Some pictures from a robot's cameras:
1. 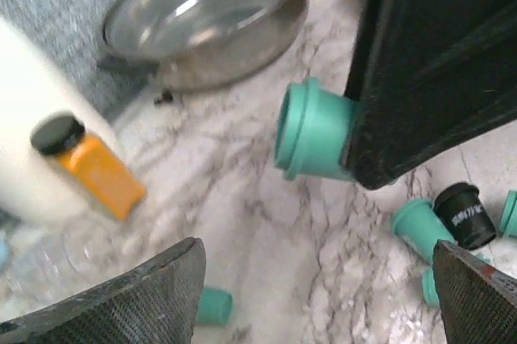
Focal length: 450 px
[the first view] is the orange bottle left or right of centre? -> Left
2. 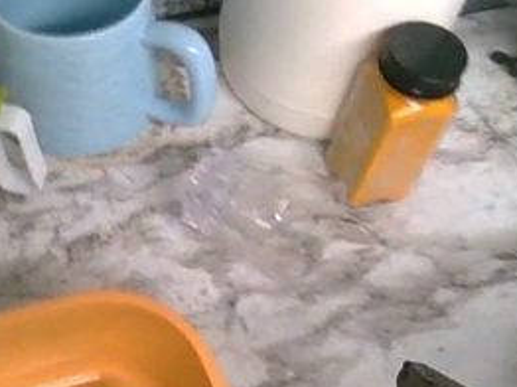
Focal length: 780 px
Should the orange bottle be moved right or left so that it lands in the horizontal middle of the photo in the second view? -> Left
